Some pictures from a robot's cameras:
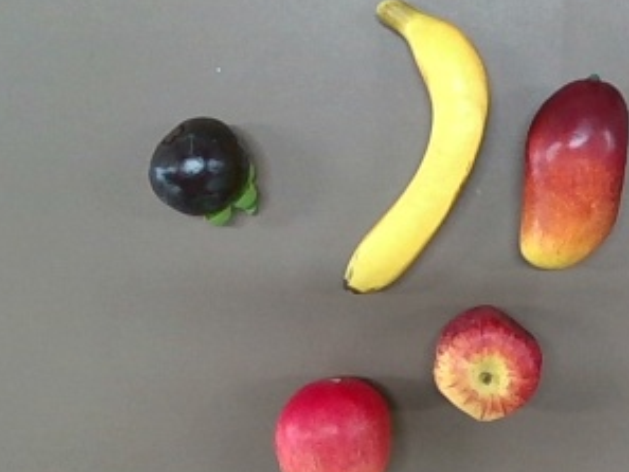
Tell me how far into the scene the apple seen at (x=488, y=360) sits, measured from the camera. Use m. Roughly 0.500m from the viewpoint.
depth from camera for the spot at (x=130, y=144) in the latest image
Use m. About 0.582m.
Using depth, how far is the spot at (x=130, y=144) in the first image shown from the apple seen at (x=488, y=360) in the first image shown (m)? 0.281m
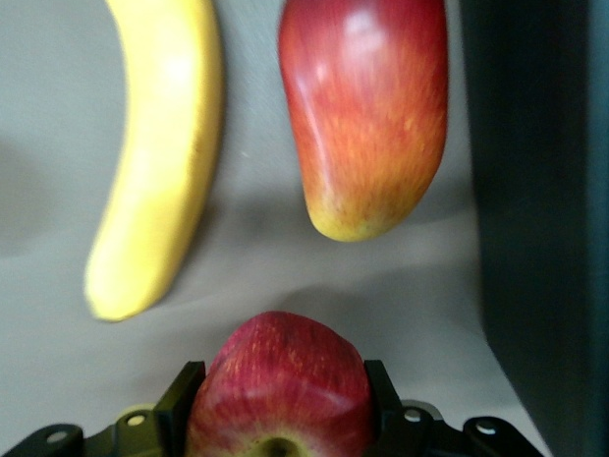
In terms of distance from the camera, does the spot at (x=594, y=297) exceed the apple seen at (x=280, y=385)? no
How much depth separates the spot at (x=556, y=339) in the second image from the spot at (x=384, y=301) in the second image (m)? The spot at (x=384, y=301) in the second image is farther by 0.083m.
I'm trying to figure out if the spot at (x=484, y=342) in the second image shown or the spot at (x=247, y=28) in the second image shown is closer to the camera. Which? The spot at (x=247, y=28) in the second image shown is closer to the camera.
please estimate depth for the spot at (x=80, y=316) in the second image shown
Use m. It's about 0.213m away.
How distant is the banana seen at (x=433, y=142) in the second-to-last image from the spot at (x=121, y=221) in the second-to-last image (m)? Roughly 0.226m in a straight line.
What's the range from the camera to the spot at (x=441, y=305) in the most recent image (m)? I'd estimate 0.203m.
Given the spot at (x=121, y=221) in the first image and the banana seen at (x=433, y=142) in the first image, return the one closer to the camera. The banana seen at (x=433, y=142) in the first image sits closer.
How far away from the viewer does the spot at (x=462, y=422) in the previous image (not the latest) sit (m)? The spot at (x=462, y=422) in the previous image (not the latest) sits about 0.572m away.
